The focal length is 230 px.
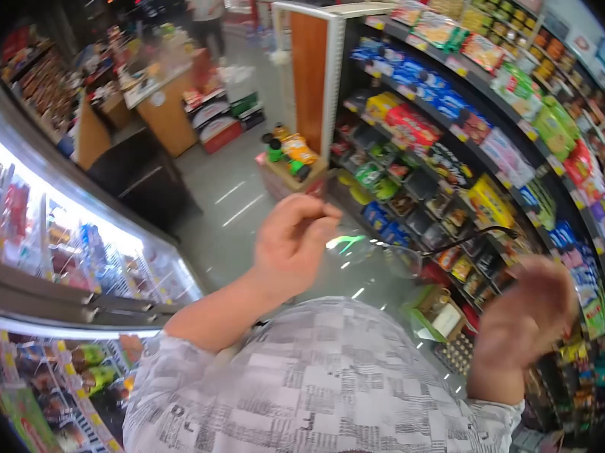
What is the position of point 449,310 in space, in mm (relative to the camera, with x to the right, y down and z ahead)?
(923, 533, 1185)

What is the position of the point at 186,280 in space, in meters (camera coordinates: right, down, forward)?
(-0.727, 0.336, 1.305)

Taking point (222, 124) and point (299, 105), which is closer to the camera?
point (299, 105)

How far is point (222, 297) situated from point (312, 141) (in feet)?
4.064

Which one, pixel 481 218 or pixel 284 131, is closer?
pixel 481 218

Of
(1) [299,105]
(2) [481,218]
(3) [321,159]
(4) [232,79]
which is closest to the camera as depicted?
(2) [481,218]

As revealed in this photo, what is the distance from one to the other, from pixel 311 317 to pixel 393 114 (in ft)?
2.807

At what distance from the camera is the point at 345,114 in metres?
1.072

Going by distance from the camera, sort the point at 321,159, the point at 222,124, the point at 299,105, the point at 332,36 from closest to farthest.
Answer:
1. the point at 332,36
2. the point at 299,105
3. the point at 321,159
4. the point at 222,124

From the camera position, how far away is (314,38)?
662mm

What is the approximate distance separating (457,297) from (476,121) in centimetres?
104.4

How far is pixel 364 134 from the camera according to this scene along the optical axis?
3.659 feet

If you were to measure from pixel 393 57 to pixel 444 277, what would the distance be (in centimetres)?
128.5

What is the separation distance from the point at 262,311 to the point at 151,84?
6.568ft

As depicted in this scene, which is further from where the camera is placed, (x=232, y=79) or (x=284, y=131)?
(x=232, y=79)

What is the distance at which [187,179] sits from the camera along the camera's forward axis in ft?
7.045

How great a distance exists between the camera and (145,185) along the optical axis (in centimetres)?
135.7

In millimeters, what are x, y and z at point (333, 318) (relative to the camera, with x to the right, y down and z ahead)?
(52, 157, 373)

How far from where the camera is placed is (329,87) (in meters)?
0.887

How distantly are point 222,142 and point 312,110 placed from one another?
130.1 cm

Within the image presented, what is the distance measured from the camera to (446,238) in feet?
3.515

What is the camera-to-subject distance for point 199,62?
53.33 inches

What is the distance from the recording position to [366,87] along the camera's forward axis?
1.064 meters
